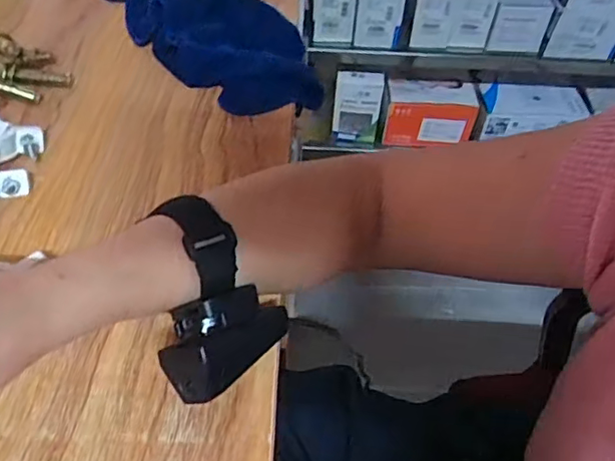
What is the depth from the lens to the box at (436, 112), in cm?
106.1
